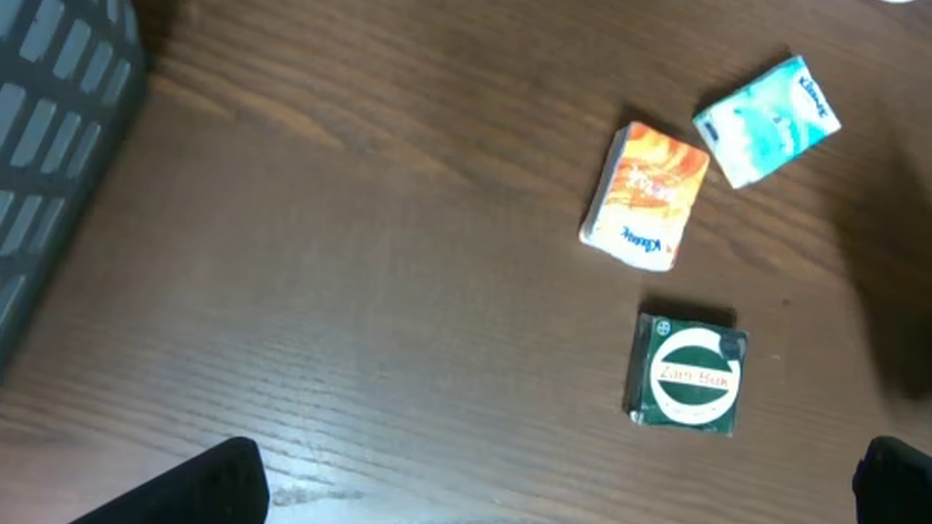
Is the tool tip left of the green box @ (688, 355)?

Yes.

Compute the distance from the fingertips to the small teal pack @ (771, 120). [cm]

32.3

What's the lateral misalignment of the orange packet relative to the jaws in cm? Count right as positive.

+5.6

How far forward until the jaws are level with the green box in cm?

22.5

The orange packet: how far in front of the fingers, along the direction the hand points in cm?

26.5

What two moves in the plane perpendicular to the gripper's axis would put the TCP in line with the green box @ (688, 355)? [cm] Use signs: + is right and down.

+7.7, +13.7

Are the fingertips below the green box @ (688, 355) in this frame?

Yes.

